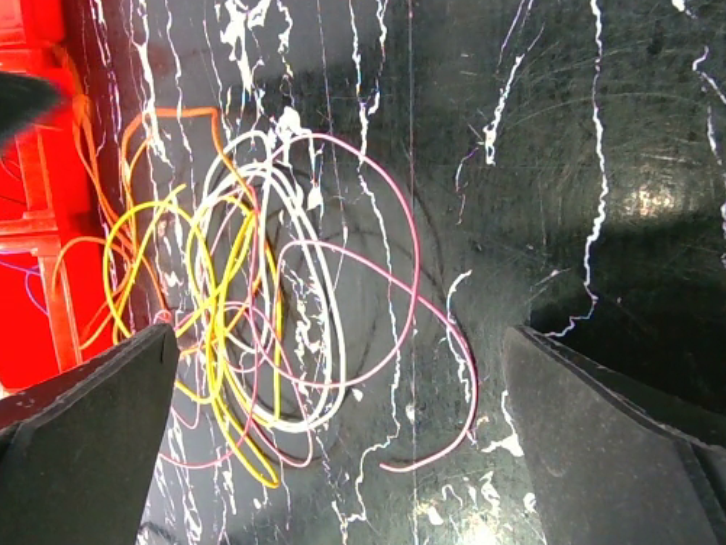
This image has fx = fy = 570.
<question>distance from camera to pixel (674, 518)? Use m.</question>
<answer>I'd say 0.073m.</answer>
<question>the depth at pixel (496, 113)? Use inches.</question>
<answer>5.7in from the camera.</answer>
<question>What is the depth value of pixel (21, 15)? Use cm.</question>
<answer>It's roughly 34.7cm from the lens.</answer>
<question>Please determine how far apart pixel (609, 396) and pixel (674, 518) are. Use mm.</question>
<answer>Straight line: 24mm.</answer>
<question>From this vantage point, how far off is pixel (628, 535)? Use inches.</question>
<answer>The depth is 3.4in.</answer>
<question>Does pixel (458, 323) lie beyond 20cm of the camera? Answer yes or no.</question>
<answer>No.</answer>
